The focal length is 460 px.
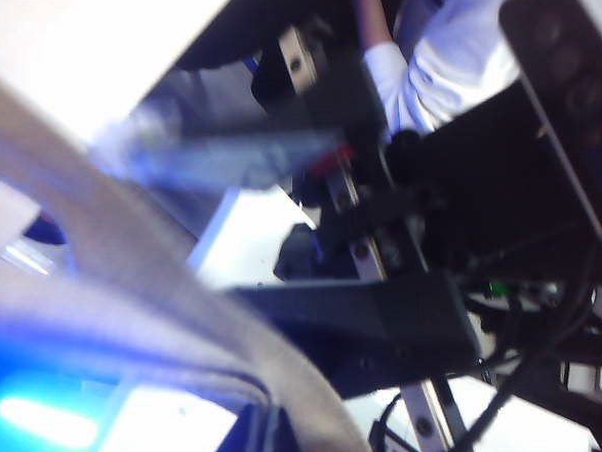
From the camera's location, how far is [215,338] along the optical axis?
109 millimetres

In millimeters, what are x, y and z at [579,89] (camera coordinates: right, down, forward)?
(68, -33, 114)

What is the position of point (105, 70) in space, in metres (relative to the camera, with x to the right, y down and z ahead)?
(-0.121, -0.096, 0.292)

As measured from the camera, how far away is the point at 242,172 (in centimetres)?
15.2

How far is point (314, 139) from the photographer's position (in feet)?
0.483

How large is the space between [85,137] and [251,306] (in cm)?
21.1

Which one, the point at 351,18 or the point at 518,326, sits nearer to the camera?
the point at 518,326

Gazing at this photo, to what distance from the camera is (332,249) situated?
6.86 inches

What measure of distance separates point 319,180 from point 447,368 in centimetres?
8.5

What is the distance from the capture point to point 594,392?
2.443 metres

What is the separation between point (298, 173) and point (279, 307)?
0.230ft

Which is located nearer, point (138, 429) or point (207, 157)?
point (207, 157)

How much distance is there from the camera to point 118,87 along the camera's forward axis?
29.7 centimetres

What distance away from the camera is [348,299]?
0.421 feet

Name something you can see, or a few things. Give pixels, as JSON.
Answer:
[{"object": "strap", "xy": [127, 257]}]

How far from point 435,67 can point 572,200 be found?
1.850 ft

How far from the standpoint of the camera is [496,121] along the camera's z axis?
0.142 meters

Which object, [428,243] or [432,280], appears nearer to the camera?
[432,280]
